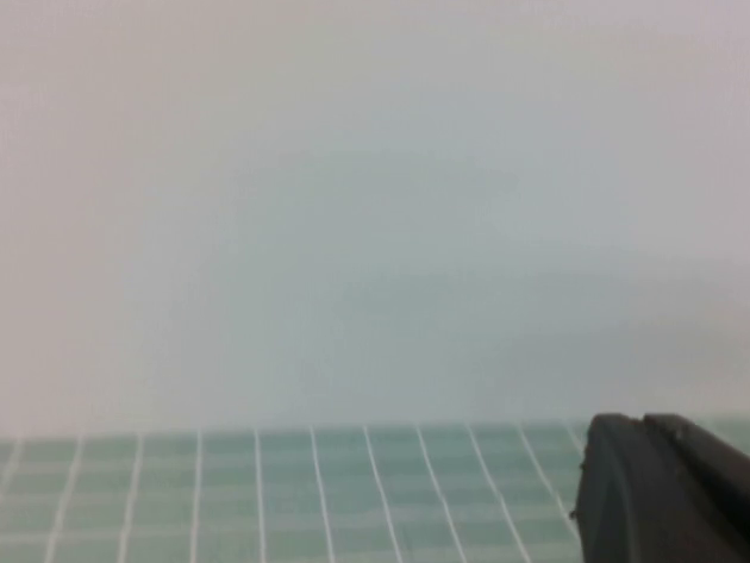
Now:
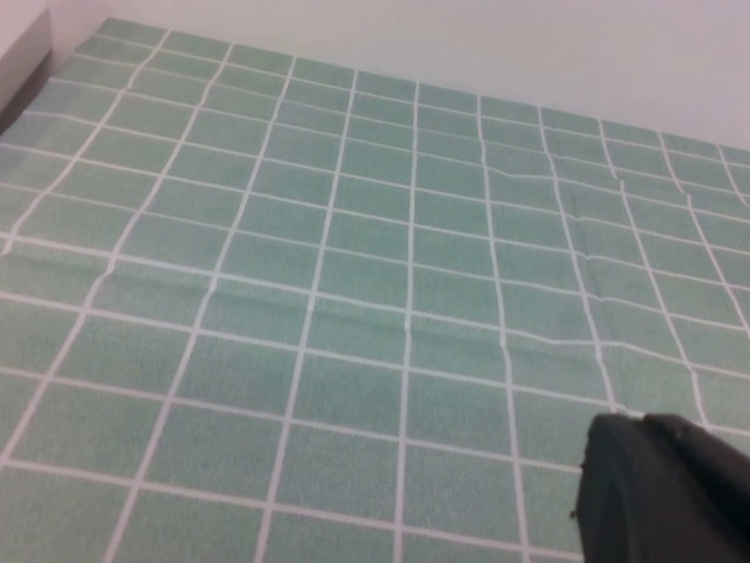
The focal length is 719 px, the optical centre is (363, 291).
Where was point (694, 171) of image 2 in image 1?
[506, 483]
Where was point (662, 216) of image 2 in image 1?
[486, 547]
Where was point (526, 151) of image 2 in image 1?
[362, 500]
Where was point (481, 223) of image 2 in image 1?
out of view
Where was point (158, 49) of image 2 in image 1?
[7, 472]
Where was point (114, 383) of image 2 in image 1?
out of view
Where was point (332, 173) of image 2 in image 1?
out of view
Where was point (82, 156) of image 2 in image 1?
out of view
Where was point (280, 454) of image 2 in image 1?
out of view
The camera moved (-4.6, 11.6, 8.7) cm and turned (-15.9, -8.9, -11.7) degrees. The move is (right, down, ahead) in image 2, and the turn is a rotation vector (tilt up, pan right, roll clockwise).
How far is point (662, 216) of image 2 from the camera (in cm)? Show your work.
In image 1: (486, 547)
Lens distortion: small
Without the rotation = (486, 547) rotated by (15.9, 8.9, 11.7) degrees = (560, 373)
Disparity in y = 373 - 216 = 157 px
Pixels from centre = 373 - 291 = 82 px
Depth = (focal length × move down - pixels from centre × move ahead) / disparity = (719 × 11.6 - 82 × 8.7) / 157 = (8340.4 - 713.4) / 157 = 7627 / 157 = 48.6 cm
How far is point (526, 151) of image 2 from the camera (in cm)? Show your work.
In image 1: (362, 500)
Lens distortion: small
Without the rotation = (362, 500) rotated by (15.9, 8.9, 11.7) degrees = (451, 304)
Disparity in y = 304 - 151 = 153 px
Pixels from centre = 304 - 291 = 13 px
Depth = (focal length × move down - pixels from centre × move ahead) / disparity = (719 × 11.6 - 13 × 8.7) / 153 = (8340.4 - 113.1) / 153 = 8227.3 / 153 = 53.8 cm
